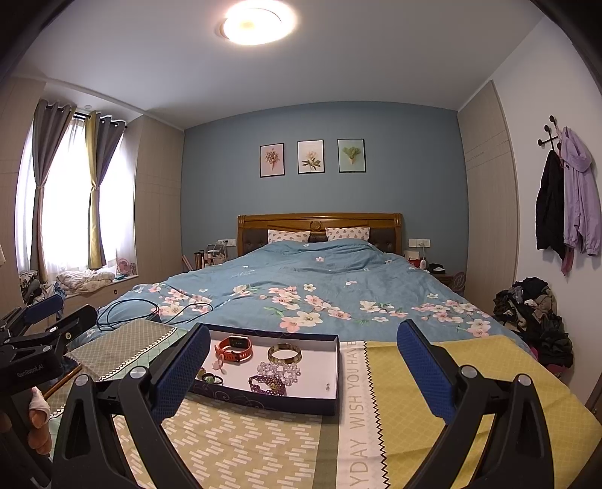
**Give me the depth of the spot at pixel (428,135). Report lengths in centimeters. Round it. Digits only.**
208

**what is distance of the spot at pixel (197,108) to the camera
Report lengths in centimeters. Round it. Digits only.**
214

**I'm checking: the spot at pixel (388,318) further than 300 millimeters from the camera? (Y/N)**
Y.

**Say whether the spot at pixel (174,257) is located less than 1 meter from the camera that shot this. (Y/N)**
N.

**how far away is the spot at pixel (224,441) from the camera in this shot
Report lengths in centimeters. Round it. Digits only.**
20

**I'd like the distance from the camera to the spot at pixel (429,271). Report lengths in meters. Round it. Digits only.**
2.17

